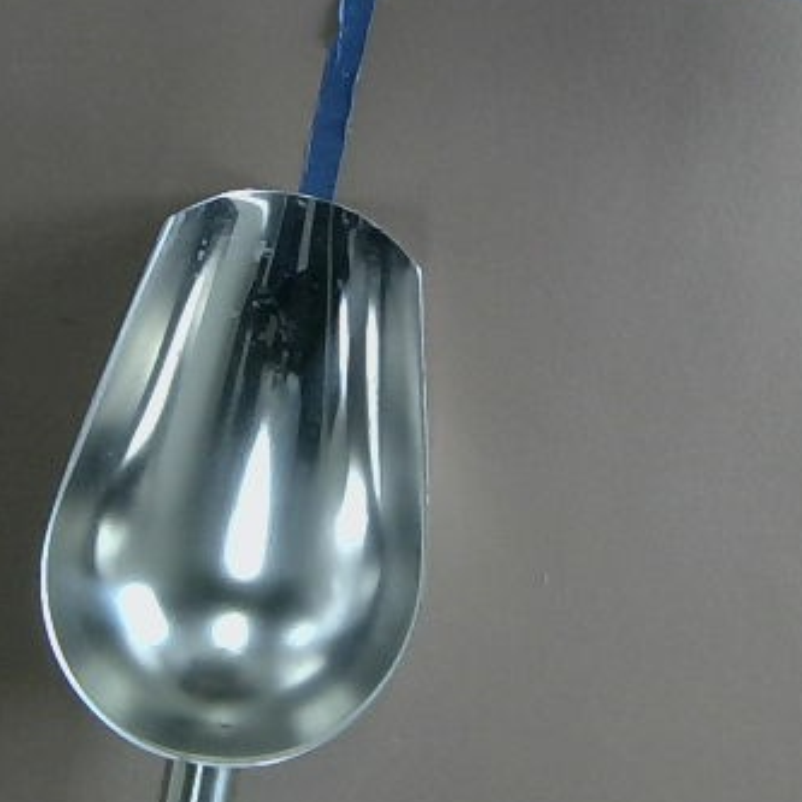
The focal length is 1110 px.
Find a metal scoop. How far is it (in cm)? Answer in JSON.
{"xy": [234, 545], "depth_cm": 29.6}
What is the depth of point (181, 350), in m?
0.298
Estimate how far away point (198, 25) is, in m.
0.316
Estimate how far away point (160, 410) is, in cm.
29.6
